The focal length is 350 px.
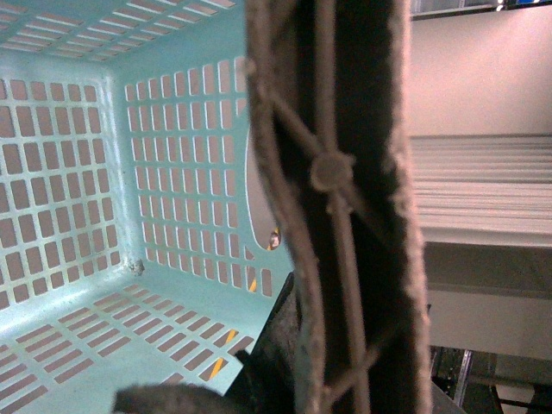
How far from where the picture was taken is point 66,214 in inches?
11.51

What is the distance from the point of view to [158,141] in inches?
11.72

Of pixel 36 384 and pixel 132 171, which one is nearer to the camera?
pixel 36 384

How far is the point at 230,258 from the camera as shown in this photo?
0.953 feet

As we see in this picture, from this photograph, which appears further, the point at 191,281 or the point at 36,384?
the point at 191,281

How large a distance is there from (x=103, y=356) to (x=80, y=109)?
0.201 m

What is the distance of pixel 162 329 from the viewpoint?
281mm

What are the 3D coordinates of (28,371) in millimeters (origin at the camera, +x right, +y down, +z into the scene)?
(-175, 113, 241)

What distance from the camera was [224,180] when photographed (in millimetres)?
274

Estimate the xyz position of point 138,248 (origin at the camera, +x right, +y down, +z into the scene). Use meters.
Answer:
(-0.137, 0.037, 0.343)

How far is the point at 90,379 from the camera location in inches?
9.26

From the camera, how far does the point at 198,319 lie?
0.958ft

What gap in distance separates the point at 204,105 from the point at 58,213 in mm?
154

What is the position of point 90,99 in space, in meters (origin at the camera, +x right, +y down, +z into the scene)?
(-0.159, -0.096, 0.292)

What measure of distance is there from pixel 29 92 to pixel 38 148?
0.041 meters

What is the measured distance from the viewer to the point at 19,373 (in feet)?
0.786

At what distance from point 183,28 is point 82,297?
246 millimetres

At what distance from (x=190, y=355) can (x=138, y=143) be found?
0.611 ft

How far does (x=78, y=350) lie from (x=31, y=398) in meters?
0.041

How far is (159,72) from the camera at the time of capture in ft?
0.886
